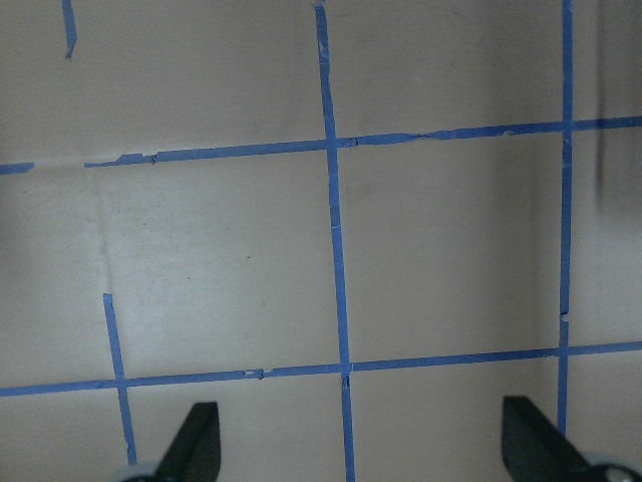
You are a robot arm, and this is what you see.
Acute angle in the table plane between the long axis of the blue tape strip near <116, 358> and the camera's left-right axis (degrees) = 86 degrees
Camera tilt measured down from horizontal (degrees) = 80 degrees
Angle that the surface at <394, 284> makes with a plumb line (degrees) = 90 degrees
